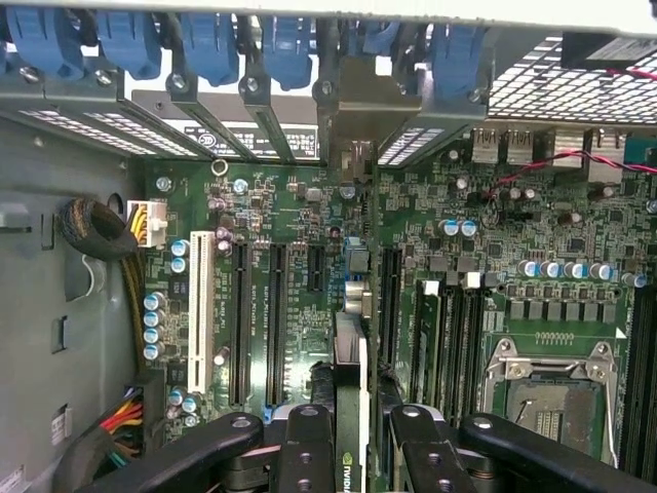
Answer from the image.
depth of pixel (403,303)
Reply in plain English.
0.224 m.
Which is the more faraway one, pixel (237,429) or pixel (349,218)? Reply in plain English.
My answer is pixel (349,218).
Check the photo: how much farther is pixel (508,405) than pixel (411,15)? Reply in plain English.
That's about 0.156 m.
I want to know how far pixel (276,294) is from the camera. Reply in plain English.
The camera is 0.223 m from pixel (276,294).
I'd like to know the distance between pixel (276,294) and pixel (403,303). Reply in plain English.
Around 0.070 m.
